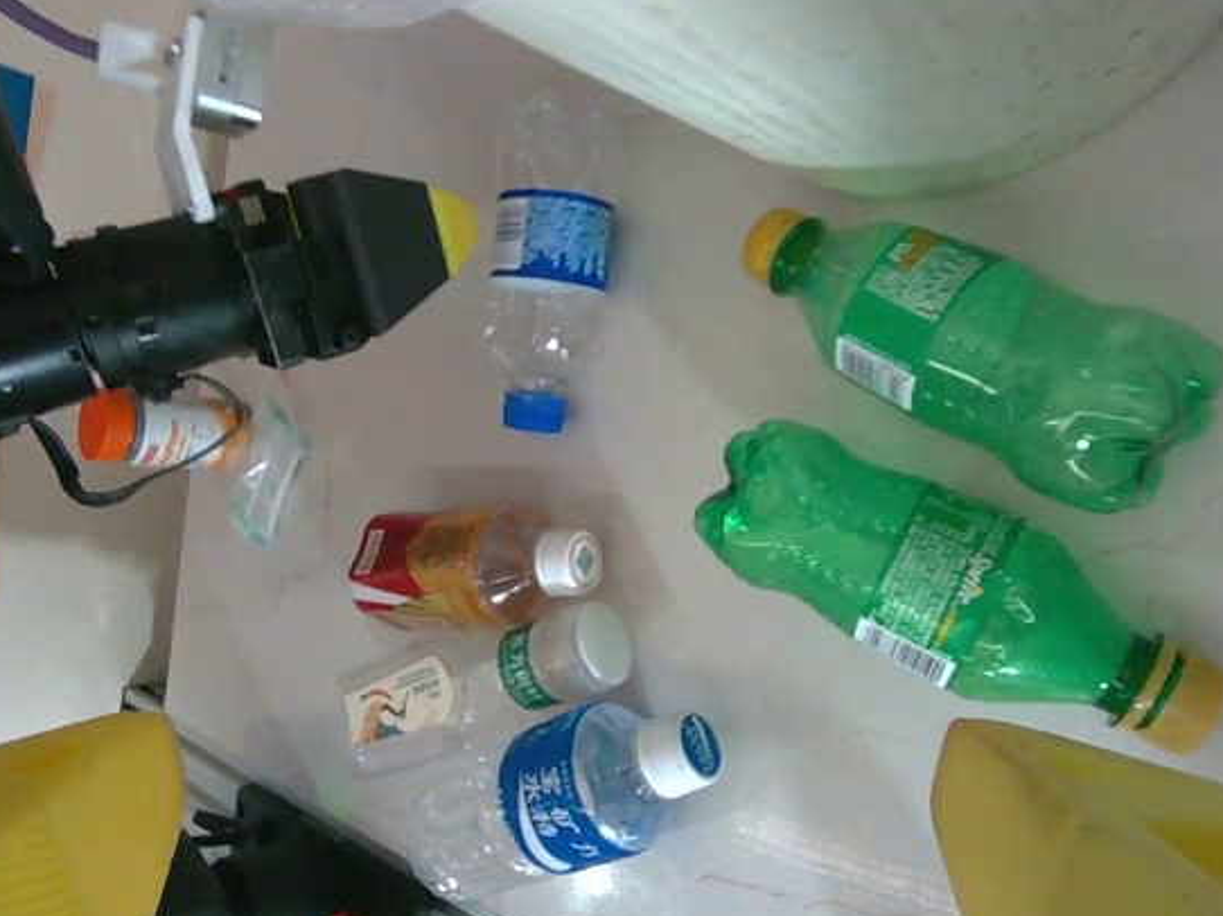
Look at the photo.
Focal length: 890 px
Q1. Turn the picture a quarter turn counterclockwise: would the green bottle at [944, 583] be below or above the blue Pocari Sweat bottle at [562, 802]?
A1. above

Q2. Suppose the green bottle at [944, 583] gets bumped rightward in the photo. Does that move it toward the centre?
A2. no

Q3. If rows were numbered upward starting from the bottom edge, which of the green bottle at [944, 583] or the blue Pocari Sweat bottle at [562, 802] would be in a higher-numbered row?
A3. the green bottle

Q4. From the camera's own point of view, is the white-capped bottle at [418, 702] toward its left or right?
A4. left

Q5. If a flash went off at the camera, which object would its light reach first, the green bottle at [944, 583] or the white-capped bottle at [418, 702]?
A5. the green bottle

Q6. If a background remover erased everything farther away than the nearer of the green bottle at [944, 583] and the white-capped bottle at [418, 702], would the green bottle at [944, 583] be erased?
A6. no

